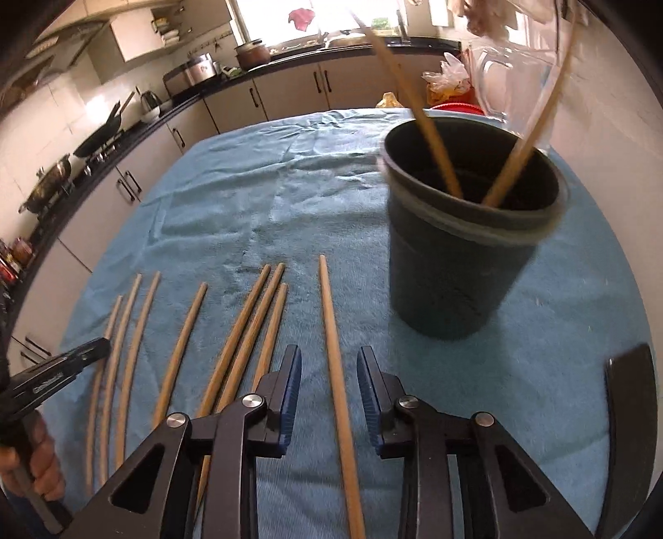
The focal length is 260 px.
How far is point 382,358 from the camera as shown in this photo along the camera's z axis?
142 mm

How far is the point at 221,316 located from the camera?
0.588ft

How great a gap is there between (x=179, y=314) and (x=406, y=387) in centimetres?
18.1

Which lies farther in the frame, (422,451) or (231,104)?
(231,104)

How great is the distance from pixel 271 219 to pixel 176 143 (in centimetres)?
125.5

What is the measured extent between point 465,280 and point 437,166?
0.057 m

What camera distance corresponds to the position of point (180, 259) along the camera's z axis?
0.227 metres

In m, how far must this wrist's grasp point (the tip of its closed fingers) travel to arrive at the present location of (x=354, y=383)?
0.025

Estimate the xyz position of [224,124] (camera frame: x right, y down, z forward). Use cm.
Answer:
(-62.8, -100.0, 124.5)

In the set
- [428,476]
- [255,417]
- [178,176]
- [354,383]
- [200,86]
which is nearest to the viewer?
[428,476]

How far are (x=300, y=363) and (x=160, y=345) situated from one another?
0.143 meters

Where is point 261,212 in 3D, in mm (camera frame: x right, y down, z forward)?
(-65, -73, 238)

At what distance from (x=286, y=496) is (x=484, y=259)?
0.149m

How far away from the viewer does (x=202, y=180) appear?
31.9 cm

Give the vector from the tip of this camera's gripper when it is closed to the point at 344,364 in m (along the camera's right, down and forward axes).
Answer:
(0.009, 0.009, 0.014)

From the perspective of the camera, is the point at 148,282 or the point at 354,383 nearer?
the point at 354,383

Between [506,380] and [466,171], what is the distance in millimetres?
120

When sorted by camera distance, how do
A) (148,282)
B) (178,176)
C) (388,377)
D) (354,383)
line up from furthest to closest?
(178,176)
(148,282)
(354,383)
(388,377)

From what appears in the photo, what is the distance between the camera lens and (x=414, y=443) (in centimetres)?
5.8

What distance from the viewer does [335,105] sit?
1093mm

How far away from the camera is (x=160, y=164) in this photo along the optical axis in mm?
934

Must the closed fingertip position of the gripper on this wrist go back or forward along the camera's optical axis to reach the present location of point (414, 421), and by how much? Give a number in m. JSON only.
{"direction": "back", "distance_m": 0.062}

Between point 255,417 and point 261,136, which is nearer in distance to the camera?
point 255,417

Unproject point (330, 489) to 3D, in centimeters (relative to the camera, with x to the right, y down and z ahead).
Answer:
(0.2, 10.7, 10.4)

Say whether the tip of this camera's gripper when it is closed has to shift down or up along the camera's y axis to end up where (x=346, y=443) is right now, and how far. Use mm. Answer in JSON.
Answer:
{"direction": "down", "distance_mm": 45}

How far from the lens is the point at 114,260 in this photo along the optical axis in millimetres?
268

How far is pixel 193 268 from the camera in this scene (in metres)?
0.215
